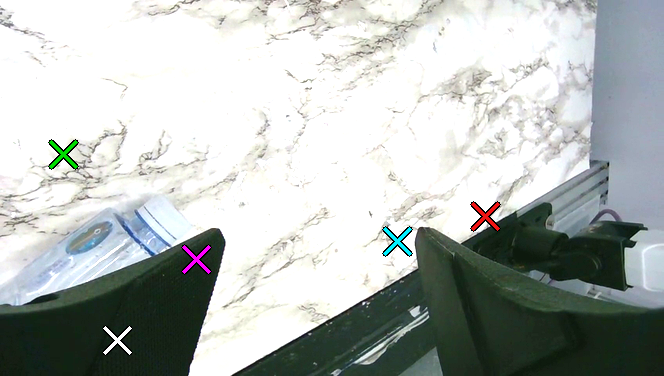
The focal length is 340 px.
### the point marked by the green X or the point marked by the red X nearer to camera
point marked by the green X

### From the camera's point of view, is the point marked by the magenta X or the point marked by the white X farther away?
point marked by the magenta X

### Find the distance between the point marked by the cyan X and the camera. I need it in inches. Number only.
15.3

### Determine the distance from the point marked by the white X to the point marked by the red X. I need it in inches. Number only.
18.8

